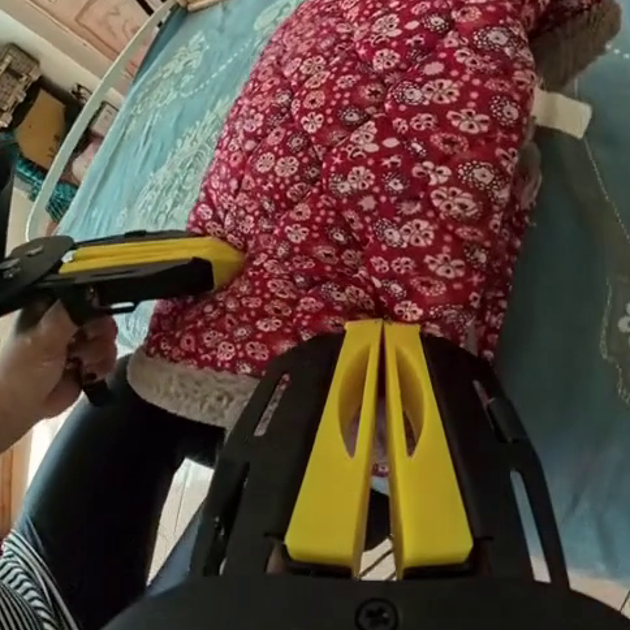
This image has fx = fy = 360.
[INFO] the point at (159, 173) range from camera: 58.5 cm
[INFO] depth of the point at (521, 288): 22.0 cm
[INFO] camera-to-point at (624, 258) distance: 18.5 cm
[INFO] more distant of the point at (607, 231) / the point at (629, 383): the point at (607, 231)
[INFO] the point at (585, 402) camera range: 17.7 cm
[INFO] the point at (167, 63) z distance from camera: 79.7 cm
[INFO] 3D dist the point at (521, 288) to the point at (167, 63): 100.8 cm
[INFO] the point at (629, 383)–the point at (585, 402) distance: 3.2 cm
